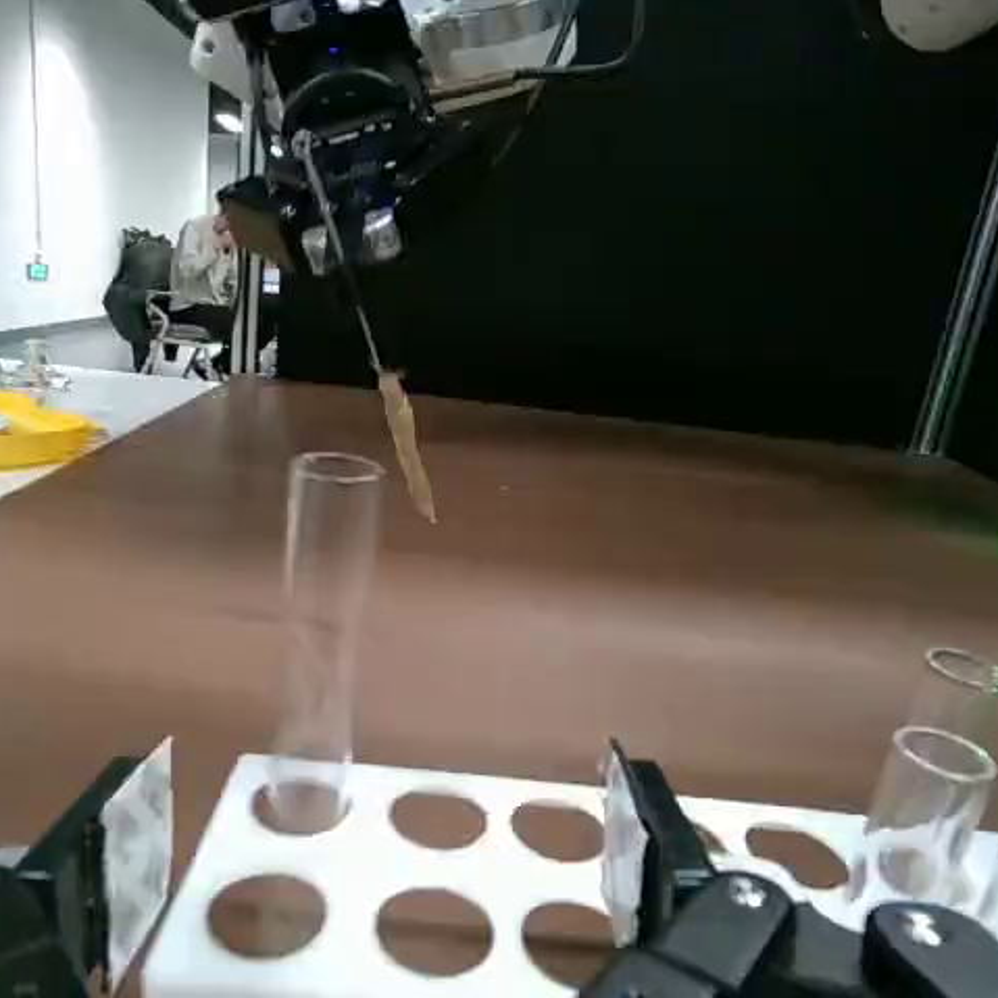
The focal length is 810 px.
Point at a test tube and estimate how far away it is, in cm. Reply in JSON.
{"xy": [334, 486], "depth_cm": 17.2}
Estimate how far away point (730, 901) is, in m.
0.09
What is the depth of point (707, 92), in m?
1.23
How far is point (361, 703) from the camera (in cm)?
41.2
